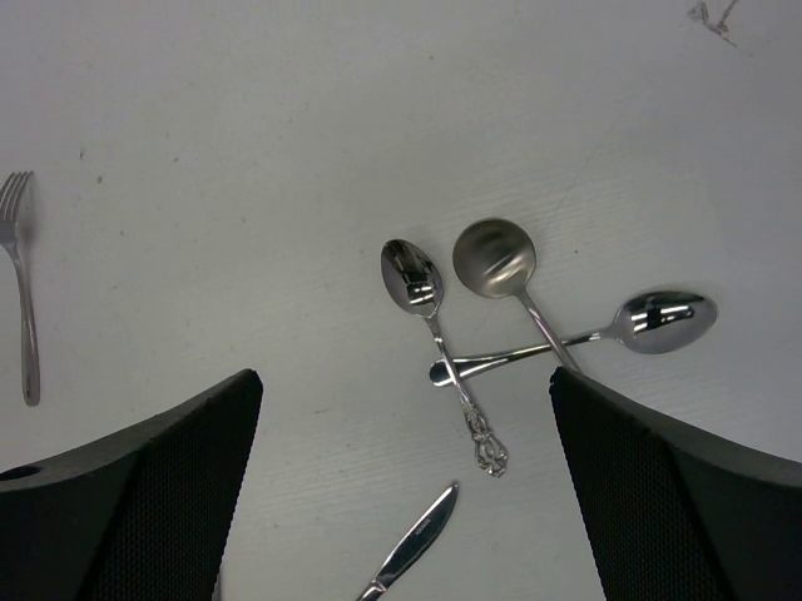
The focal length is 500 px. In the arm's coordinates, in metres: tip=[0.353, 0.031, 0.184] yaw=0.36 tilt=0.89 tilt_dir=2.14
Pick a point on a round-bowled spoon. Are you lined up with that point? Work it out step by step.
Round-bowled spoon: at (494, 251)
Where the gripper would land if lowered straight down: (478, 332)
Gap right in the picture ≈ 0.013 m
Gap up in the picture ≈ 0.049 m
Picture right, in the arm's axes = (cos(yaw), sin(yaw)) = (cos(0.36), sin(0.36)) = (0.936, 0.352)
Picture up, in the arm's axes = (-sin(yaw), cos(yaw)) = (-0.352, 0.936)
Move = gap right * picture right + gap up * picture up = 0.013 * (0.936, 0.352) + 0.049 * (-0.352, 0.936) = (-0.005, 0.050) m
Target = tip + move = (0.353, 0.031) + (-0.005, 0.050) = (0.348, 0.081) m
Distance to move = sqrt((-0.005)^2 + 0.050^2) = 0.050 m
Lined up (within 0.02 m)? 0.050 >= 0.02, so no
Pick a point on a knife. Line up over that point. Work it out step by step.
Knife: at (427, 529)
Where the gripper would land if lowered straight down: (478, 332)
Gap right in the picture ≈ -0.034 m
Gap up in the picture ≈ -0.133 m
Picture right, in the arm's axes = (cos(yaw), sin(yaw)) = (cos(0.36), sin(0.36)) = (0.936, 0.352)
Picture up, in the arm's axes = (-sin(yaw), cos(yaw)) = (-0.352, 0.936)
Move = gap right * picture right + gap up * picture up = -0.034 * (0.936, 0.352) + (-0.133) * (-0.352, 0.936) = (0.015, -0.136) m
Target = tip + move = (0.353, 0.031) + (0.015, -0.136) = (0.368, -0.105) m
Distance to move = sqrt(0.015^2 + (-0.136)^2) = 0.137 m
Lined up to begin with (within 0.02 m)? 0.137 >= 0.02, so no
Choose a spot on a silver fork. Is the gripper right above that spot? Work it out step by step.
Silver fork: at (13, 190)
Where the gripper would land if lowered straight down: (478, 332)
Gap right in the picture ≈ -0.379 m
Gap up in the picture ≈ 0.113 m
Picture right, in the arm's axes = (cos(yaw), sin(yaw)) = (cos(0.36), sin(0.36)) = (0.936, 0.352)
Picture up, in the arm's axes = (-sin(yaw), cos(yaw)) = (-0.352, 0.936)
Move = gap right * picture right + gap up * picture up = -0.379 * (0.936, 0.352) + 0.113 * (-0.352, 0.936) = (-0.395, -0.028) m
Target = tip + move = (0.353, 0.031) + (-0.395, -0.028) = (-0.042, 0.003) m
Distance to move = sqrt((-0.395)^2 + (-0.028)^2) = 0.396 m
Lined up (within 0.02 m)? 0.396 >= 0.02, so no
